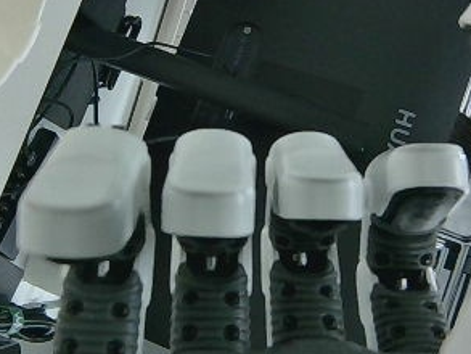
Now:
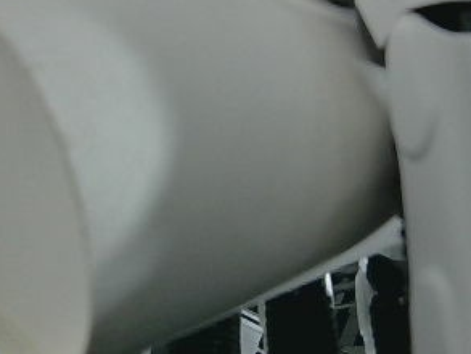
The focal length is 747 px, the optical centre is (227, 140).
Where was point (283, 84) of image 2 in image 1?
out of view
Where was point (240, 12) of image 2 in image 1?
out of view
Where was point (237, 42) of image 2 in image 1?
out of view
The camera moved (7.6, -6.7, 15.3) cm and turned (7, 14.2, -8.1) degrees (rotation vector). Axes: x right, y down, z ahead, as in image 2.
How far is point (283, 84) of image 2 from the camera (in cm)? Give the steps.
Match in image 1: out of view, so can't triangulate
Depth ≈ 9.3 cm
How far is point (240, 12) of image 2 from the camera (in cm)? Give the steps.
Match in image 1: out of view, so can't triangulate
Depth ≈ 9.7 cm
